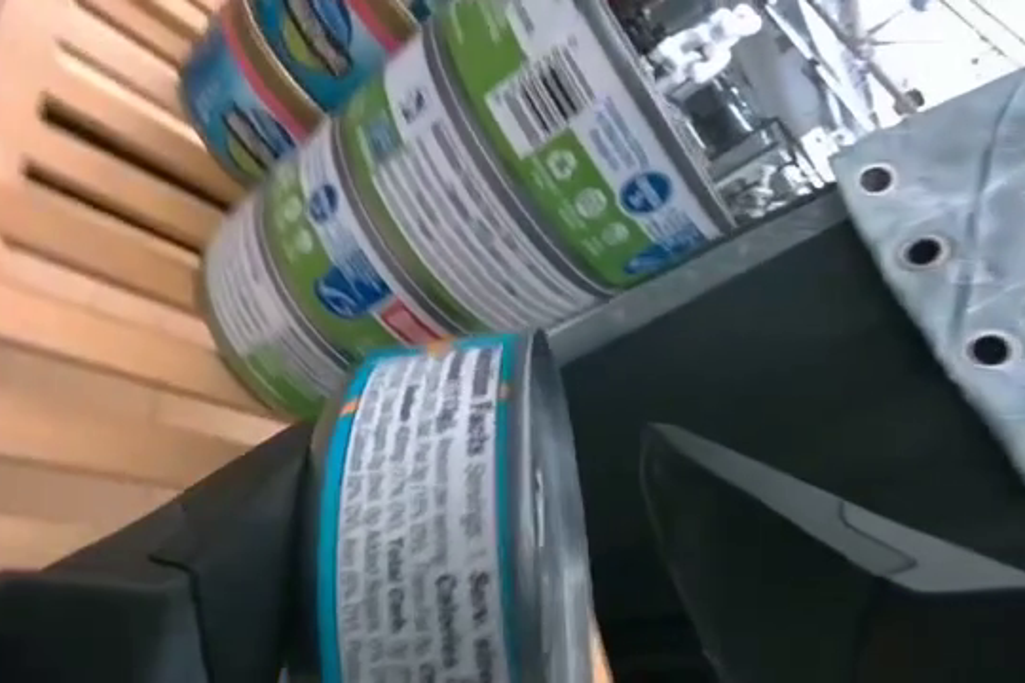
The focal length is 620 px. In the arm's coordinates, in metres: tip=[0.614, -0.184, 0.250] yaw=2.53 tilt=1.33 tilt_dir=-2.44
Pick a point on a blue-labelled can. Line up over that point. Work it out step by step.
Blue-labelled can: pixel (447, 513)
Where the gripper would land: (237, 596)
Error right in the image ~ -0.018 m (as if seen from straight overhead; perspective puts the point's pixel right of the landing spot)
Error up in the image ~ -0.023 m (as if seen from straight overhead; perspective puts the point's pixel above the landing spot)
Image right, in the arm's axes = (cos(yaw), sin(yaw)) = (cos(2.53), sin(2.53)) = (-0.819, 0.574)
Image up, in the arm's axes = (-sin(yaw), cos(yaw)) = (-0.574, -0.819)
Move = error right * image right + error up * image up = -0.018 * (-0.819, 0.574) + (-0.023) * (-0.574, -0.819) = (0.028, 0.009) m
Goal = tip + move = (0.614, -0.184) + (0.028, 0.009) = (0.642, -0.175) m
Distance to move = sqrt(0.028**2 + 0.009**2) = 0.029 m
Lined up already (within 0.02 m)? 0.029 >= 0.02, so no
